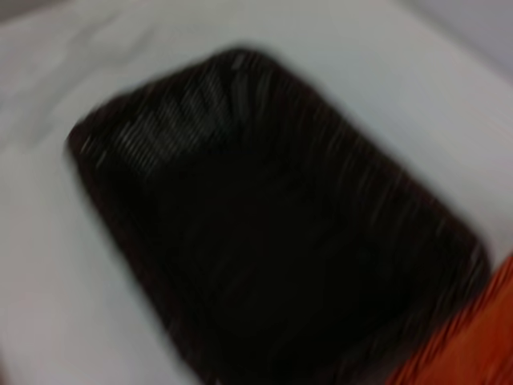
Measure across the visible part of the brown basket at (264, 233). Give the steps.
Real span ≈ 20.5 cm
Opposite edges: (158, 315), (363, 135)
Span in pixels = √((363 − 158)² + (315 − 135)²) = 273 px
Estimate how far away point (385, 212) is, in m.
0.385
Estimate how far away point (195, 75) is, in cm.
42.9
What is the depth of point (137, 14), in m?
0.639
